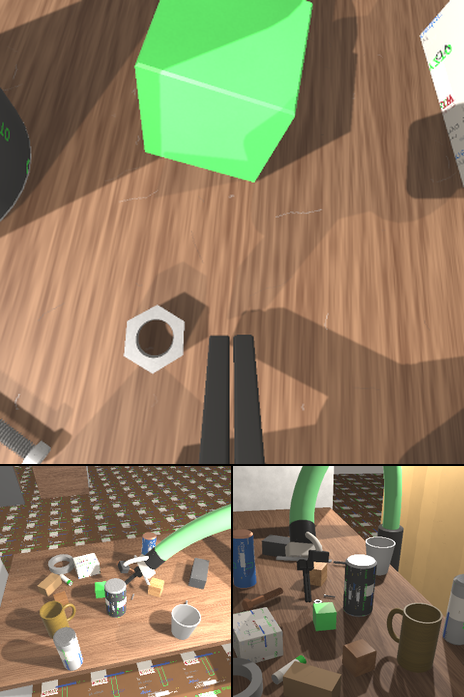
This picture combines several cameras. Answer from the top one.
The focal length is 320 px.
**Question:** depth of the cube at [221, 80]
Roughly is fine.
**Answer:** 8 cm

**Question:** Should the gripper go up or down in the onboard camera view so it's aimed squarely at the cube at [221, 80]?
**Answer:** up

